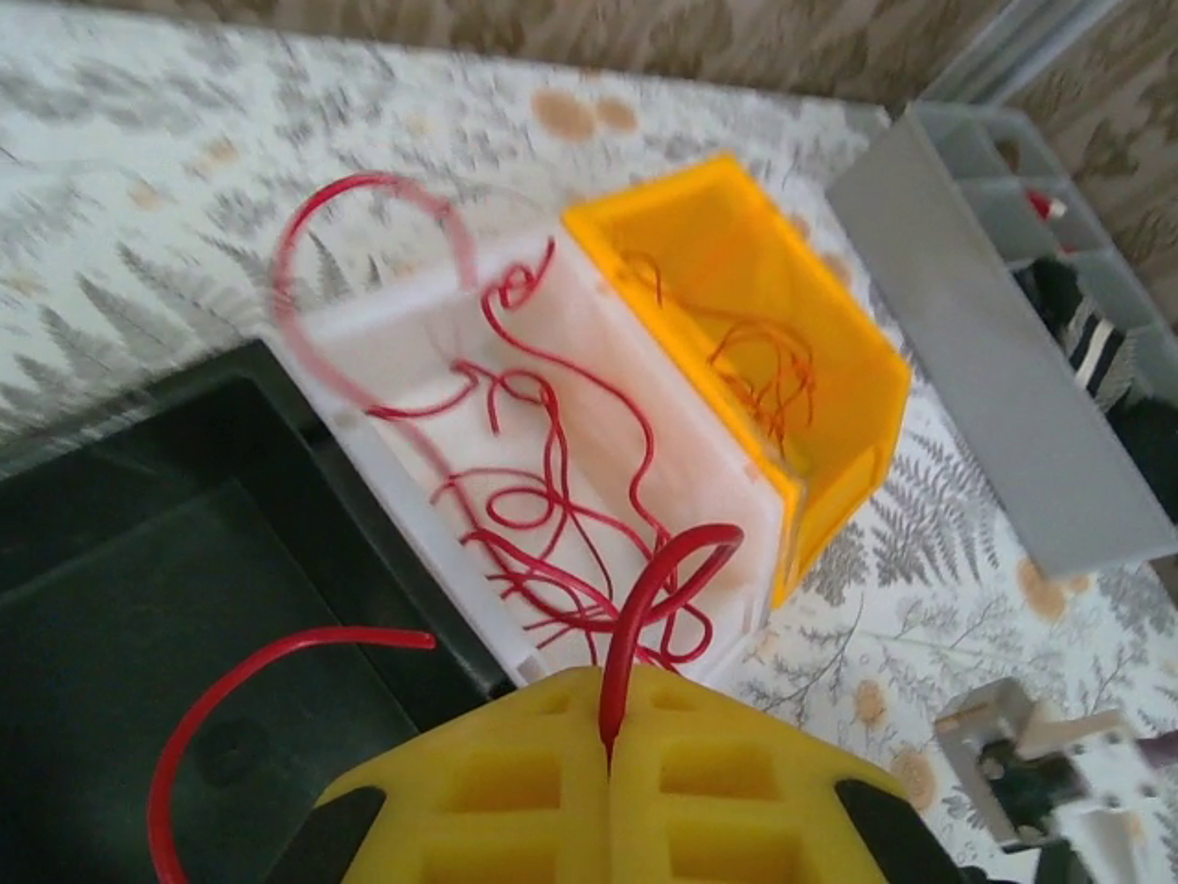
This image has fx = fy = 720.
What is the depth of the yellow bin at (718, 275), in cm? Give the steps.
Real span ≈ 17.7 cm
Edge pixels: (670, 176), (855, 509)
Span in pixels = √((855 − 670)² + (509 − 176)²) = 381 px
Depth = focal length × real span / span in pixels = 720 × 17.7 / 381 = 33.4 cm
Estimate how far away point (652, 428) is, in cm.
28.1
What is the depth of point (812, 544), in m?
0.32
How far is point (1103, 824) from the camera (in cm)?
19.5
